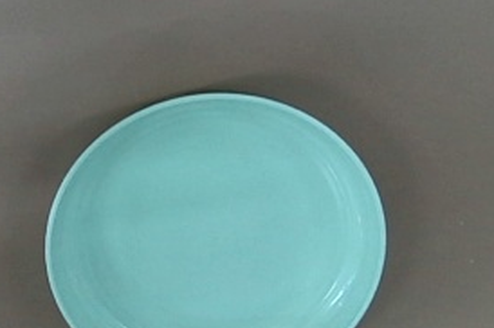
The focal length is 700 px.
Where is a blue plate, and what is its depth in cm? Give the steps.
Location: (215, 236)
Opposite edges: (45, 244), (384, 244)
Size in the image = 384 - 45 = 339 px
Physical size ≈ 19.6 cm
Distance from the camera = focal length · physical size / size in the image = 700 · 19.6 / 339 = 40.5 cm
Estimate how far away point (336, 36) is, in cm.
38.8
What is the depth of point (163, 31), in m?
0.39
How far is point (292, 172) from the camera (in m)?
0.41
